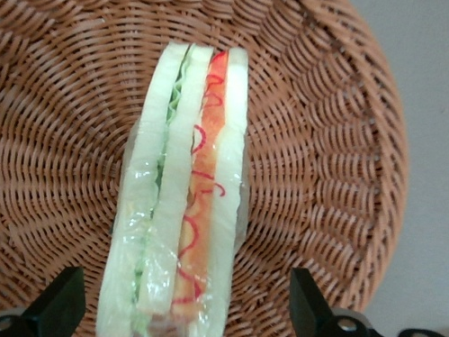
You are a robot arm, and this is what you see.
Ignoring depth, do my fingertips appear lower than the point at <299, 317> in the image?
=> no
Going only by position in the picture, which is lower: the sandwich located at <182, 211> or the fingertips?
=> the fingertips
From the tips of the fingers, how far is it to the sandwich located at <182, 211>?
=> roughly 0.038 m
